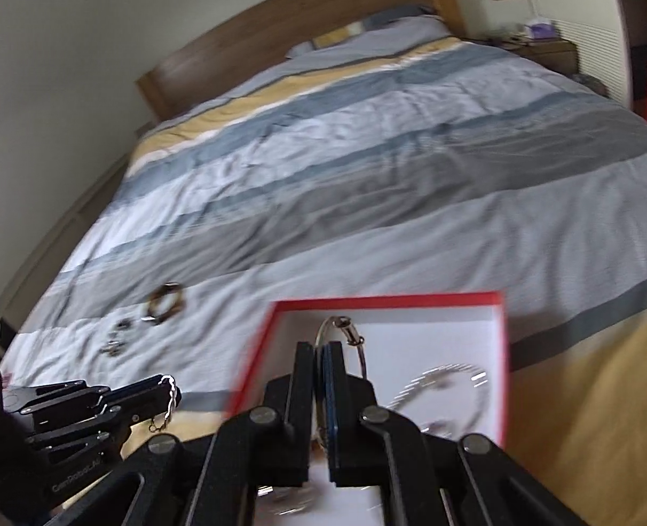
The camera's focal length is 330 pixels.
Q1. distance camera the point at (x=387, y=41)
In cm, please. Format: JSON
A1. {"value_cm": 117}

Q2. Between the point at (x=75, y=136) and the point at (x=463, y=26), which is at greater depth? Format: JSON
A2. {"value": "point at (x=75, y=136)"}

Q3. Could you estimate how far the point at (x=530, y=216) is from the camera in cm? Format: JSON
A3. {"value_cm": 29}

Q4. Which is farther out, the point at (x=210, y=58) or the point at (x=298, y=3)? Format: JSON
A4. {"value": "point at (x=210, y=58)"}

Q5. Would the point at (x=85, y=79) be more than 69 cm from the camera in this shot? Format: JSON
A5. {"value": true}

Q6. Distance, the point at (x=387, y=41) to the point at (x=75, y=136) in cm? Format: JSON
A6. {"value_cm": 191}

